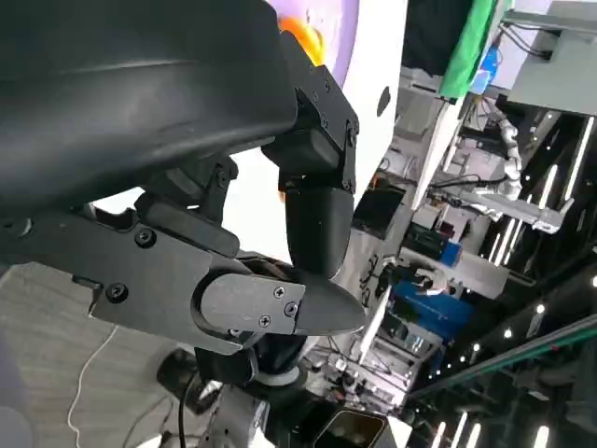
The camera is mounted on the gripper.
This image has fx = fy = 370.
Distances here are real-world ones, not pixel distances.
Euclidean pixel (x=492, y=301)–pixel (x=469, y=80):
4.82 m.
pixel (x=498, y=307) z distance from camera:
4.95 m.
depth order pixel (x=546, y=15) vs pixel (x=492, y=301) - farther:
Pixel (x=492, y=301).
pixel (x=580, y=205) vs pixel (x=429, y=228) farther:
Pixel (x=429, y=228).
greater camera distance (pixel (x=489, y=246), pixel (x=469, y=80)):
Pixel (x=489, y=246).
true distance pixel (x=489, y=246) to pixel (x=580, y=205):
1.20 m.
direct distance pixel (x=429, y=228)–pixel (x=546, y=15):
4.17 m.
